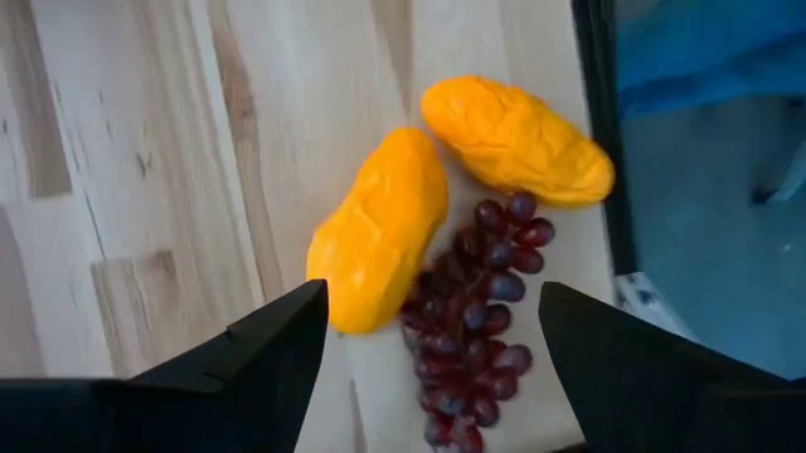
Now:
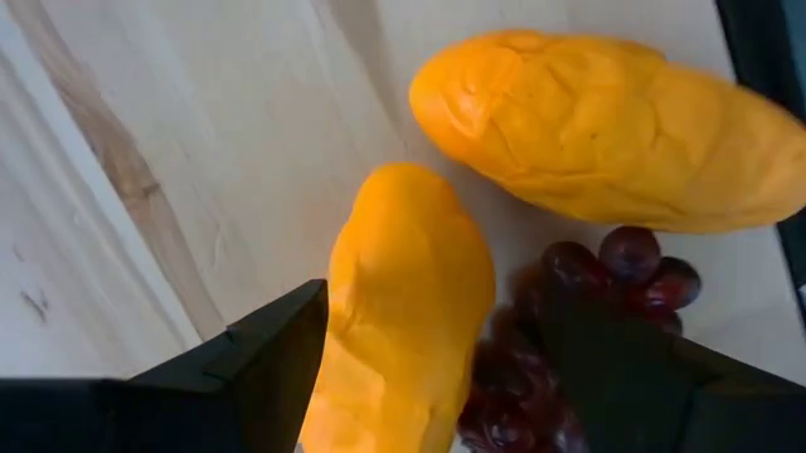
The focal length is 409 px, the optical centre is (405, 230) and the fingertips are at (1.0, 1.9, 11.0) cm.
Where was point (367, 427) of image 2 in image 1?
[363, 259]
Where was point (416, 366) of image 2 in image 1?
[403, 223]
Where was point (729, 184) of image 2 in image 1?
[570, 170]
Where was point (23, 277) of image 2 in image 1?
[142, 143]
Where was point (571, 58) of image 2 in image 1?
[507, 94]
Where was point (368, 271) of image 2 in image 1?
[387, 173]
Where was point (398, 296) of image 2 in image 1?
[400, 189]
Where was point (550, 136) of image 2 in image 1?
[492, 126]
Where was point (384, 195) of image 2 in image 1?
[401, 140]
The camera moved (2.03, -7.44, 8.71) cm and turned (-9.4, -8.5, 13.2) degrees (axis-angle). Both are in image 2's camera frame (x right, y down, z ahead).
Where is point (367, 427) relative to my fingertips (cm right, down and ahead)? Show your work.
In image 1: (363, 259)
Lens distortion: small
Without the rotation = (363, 259) rotated by (9.4, 8.5, -13.2) degrees = (423, 194)
Parallax in y = 194 − 427 = -233 px
Pixels from centre = 194 − 230 = -36 px
Depth = (focal length × move down − pixels from centre × move ahead) / parallax = (409 × (-7.44) − (-36) × 8.71) / (-233) = (-3042.96 − (-313.56)) / (-233) = -2729.4 / (-233) = 11.7 cm
Right of the camera = (x − centre x) × depth / focal length = (367 − 405) × 11.7 / 409 = -1.1 cm
Down from the camera = (y − centre y) × depth / focal length = (427 − 230) × 11.7 / 409 = 5.6 cm
From the fingertips = (right, down, depth) − fingertips = (-1.1, 5.6, 11.7) − (1.0, 1.9, 11.0) = (-2.1, 3.7, 0.7) cm
Would the fingertips close on that exact spot? no
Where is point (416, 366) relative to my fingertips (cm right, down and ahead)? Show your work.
In image 1: (403, 223)
Lens distortion: small
Without the rotation = (403, 223) rotated by (9.4, 8.5, -13.2) degrees = (455, 149)
Parallax in y = 149 − 366 = -217 px
Pixels from centre = 149 − 230 = -81 px
Depth = (focal length × move down − pixels from centre × move ahead) / parallax = (409 × (-7.44) − (-81) × 8.71) / (-217) = (-3042.96 − (-705.51)) / (-217) = -2337.45 / (-217) = 10.8 cm
Right of the camera = (x − centre x) × depth / focal length = (416 − 405) × 10.8 / 409 = 0.3 cm
Down from the camera = (y − centre y) × depth / focal length = (366 − 230) × 10.8 / 409 = 3.6 cm
From the fingertips = (right, down, depth) − fingertips = (0.3, 3.6, 10.8) − (1.0, 1.9, 11.0) = (-0.7, 1.7, -0.2) cm
Would the fingertips close on that exact spot? maybe
